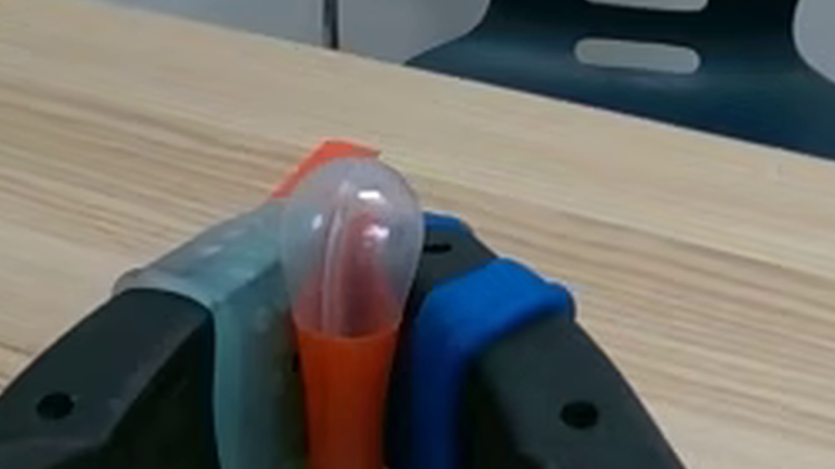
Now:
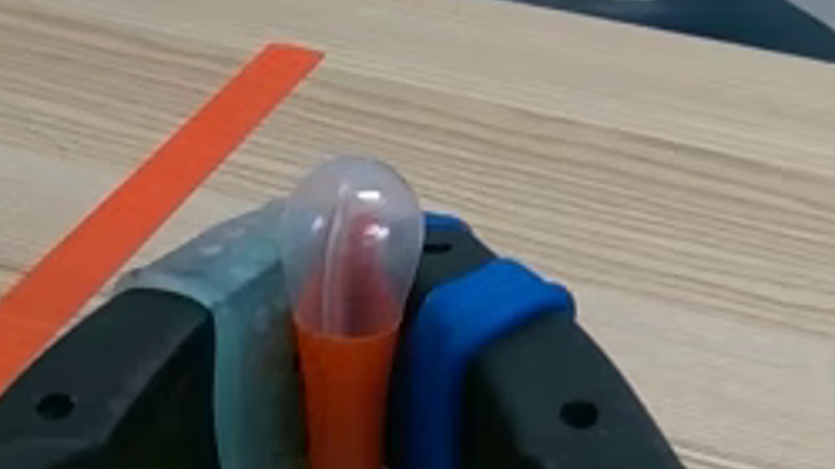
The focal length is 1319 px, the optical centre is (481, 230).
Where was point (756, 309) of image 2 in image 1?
[800, 426]
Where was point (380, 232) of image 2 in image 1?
moved
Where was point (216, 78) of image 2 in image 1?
[275, 176]
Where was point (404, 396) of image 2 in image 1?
on the gripper
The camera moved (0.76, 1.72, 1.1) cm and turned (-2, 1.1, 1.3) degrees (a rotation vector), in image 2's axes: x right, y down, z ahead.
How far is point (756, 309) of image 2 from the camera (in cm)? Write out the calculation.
Match in image 1: (800, 426)
Lens distortion: small
Without the rotation = (800, 426) rotated by (2, -1.1, -1.3) degrees = (776, 371)
Disparity in y = 371 - 309 = 62 px
Pixels from centre = 371 - 230 = 141 px
Depth = (focal length · move down - pixels from centre · move ahead) / disparity = (1319 · 1.72 - 141 · 1.1) / 62 = (2268.68 - 155.1) / 62 = 2113.58 / 62 = 34.1 cm
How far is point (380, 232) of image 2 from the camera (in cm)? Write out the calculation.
Match in image 1: it moved, so can't triangulate
Depth ≈ 10.3 cm
